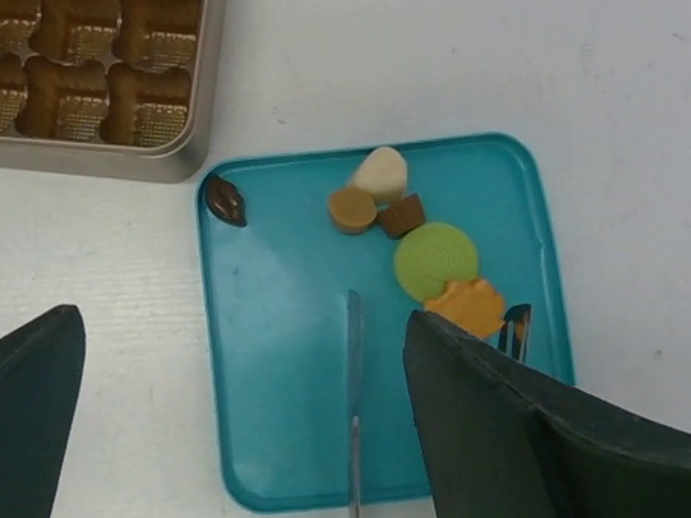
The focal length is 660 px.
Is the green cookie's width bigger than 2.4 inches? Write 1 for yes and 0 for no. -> 0
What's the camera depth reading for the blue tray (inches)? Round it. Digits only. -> 14
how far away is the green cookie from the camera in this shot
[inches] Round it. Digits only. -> 14
